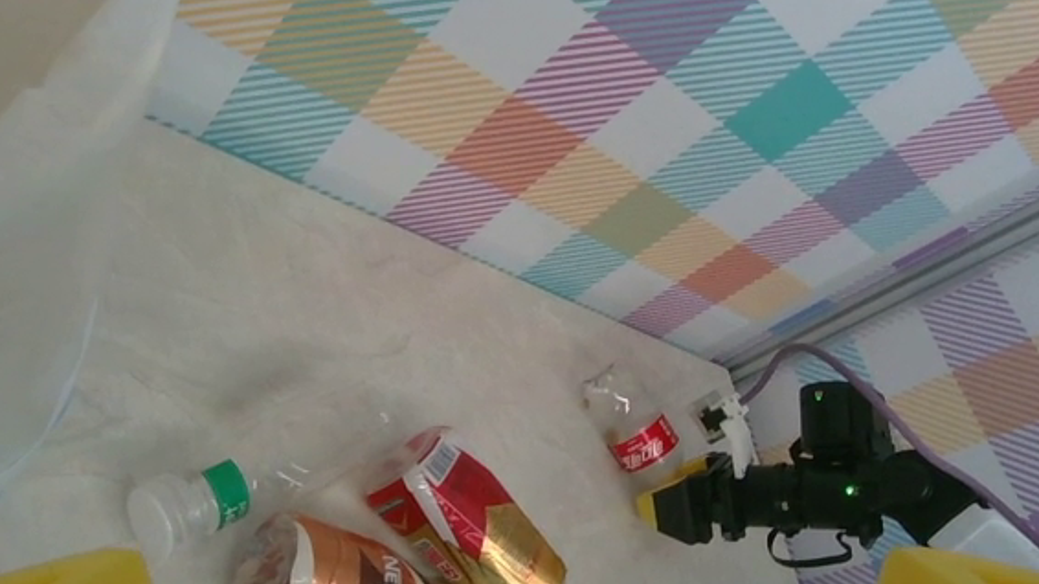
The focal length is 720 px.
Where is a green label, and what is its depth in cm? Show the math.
Location: (226, 478)
Edges: (220, 464), (237, 518)
Apparent size = sqrt((237 - 220)^2 + (518 - 464)^2) = 57 px
True size: about 3.0 cm
Depth = focal length * true size / apparent size = 720 * 3.0 / 57 = 37.9 cm
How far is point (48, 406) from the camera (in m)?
0.19
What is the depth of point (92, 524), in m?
0.37
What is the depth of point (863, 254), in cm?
85.5
